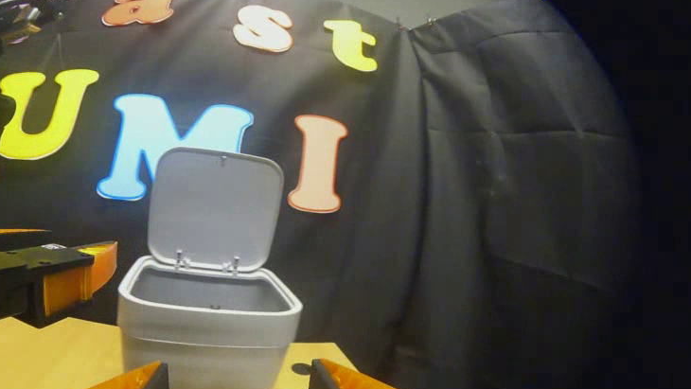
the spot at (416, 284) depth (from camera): 92.6 centimeters.
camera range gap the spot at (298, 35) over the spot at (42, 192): 43.5 centimeters.
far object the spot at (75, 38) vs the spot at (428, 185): The spot at (428, 185).
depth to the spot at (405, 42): 111.4 centimeters.
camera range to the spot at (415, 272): 97.7 centimeters.
